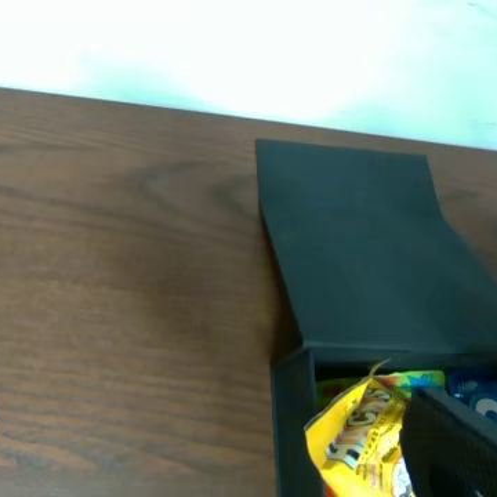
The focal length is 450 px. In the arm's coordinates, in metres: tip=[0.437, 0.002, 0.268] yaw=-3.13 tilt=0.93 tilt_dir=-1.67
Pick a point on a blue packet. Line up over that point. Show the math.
Blue packet: at (486, 391)
Where the gripper would land: (135, 454)
Gap right in the picture ≈ 0.271 m
Gap up in the picture ≈ 0.047 m
Picture right, in the arm's axes = (cos(yaw), sin(yaw)) = (cos(-3.13), sin(-3.13)) = (-1.000, -0.012)
Picture up, in the arm's axes = (-sin(yaw), cos(yaw)) = (0.012, -1.000)
Move = gap right · picture right + gap up · picture up = 0.271 · (-1.000, -0.012) + 0.047 · (0.012, -1.000) = (-0.270, -0.050) m
Target = tip + move = (0.437, 0.002) + (-0.270, -0.050) = (0.167, -0.048) m
Length of the move = √((-0.270)² + (-0.050)²) = 0.275 m
Lined up to begin with (within 0.02 m)? 0.275 ≥ 0.02, so no
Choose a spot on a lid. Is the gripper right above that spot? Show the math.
Lid: at (394, 290)
Where the gripper would land: (135, 454)
Gap right in the picture ≈ 0.200 m
Gap up in the picture ≈ 0.124 m
Picture right, in the arm's axes = (cos(yaw), sin(yaw)) = (cos(-3.13), sin(-3.13)) = (-1.000, -0.012)
Picture up, in the arm's axes = (-sin(yaw), cos(yaw)) = (0.012, -1.000)
Move = gap right · picture right + gap up · picture up = 0.200 · (-1.000, -0.012) + 0.124 · (0.012, -1.000) = (-0.199, -0.126) m
Target = tip + move = (0.437, 0.002) + (-0.199, -0.126) = (0.238, -0.124) m
Length of the move = √((-0.199)² + (-0.126)²) = 0.236 m
Lined up (within 0.02 m)? 0.236 ≥ 0.02, so no
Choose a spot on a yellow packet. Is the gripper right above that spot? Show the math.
Yellow packet: at (351, 432)
Where the gripper would land: (135, 454)
Gap right in the picture ≈ 0.134 m
Gap up in the picture ≈ 0.012 m
Picture right, in the arm's axes = (cos(yaw), sin(yaw)) = (cos(-3.13), sin(-3.13)) = (-1.000, -0.012)
Picture up, in the arm's axes = (-sin(yaw), cos(yaw)) = (0.012, -1.000)
Move = gap right · picture right + gap up · picture up = 0.134 · (-1.000, -0.012) + 0.012 · (0.012, -1.000) = (-0.134, -0.014) m
Target = tip + move = (0.437, 0.002) + (-0.134, -0.014) = (0.303, -0.012) m
Length of the move = √((-0.134)² + (-0.014)²) = 0.135 m
Lined up (within 0.02 m)? 0.135 ≥ 0.02, so no
